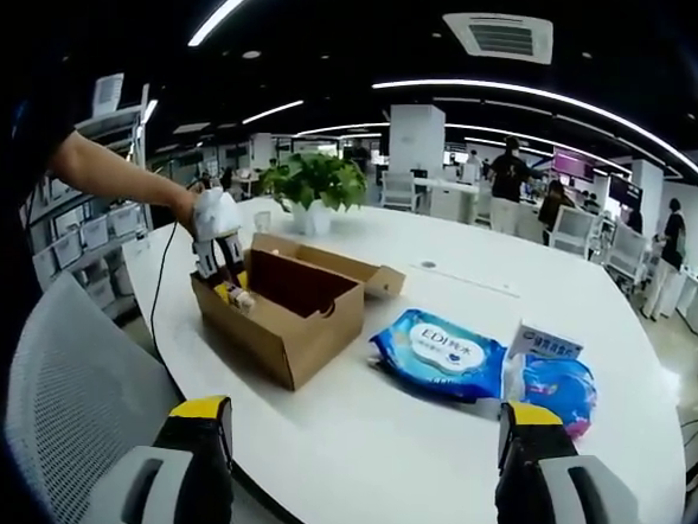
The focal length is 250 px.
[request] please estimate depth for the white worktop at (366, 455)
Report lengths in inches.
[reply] It's roughly 7.8 in from the lens.
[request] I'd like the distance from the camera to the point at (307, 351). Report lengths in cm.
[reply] Approximately 28.4 cm.
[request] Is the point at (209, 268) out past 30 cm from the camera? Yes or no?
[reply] Yes
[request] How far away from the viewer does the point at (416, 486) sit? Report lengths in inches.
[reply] The depth is 6.3 in.
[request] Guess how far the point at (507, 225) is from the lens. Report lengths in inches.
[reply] About 97.1 in from the camera.
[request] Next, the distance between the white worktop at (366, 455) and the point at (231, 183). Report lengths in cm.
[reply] That's roughly 589.3 cm.
